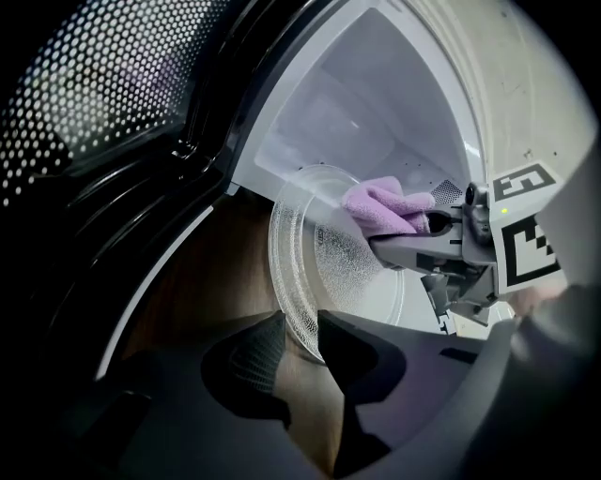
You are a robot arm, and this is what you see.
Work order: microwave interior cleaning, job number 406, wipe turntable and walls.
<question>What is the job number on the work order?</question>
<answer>The job number is 406.</answer>
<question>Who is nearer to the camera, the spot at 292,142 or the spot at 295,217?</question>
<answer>spot at 295,217</answer>
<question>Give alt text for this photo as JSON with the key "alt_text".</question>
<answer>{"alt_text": "Wrist-camera view of a gripper holding a purple cloth by a glass turntable plate in an open microwave"}</answer>
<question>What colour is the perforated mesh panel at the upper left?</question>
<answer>The perforated panel is black with light showing through its holes.</answer>
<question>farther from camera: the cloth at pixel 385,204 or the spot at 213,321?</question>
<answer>cloth at pixel 385,204</answer>
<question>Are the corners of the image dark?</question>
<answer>Yes, the image has dark corners, especially along the left and bottom edges.</answer>
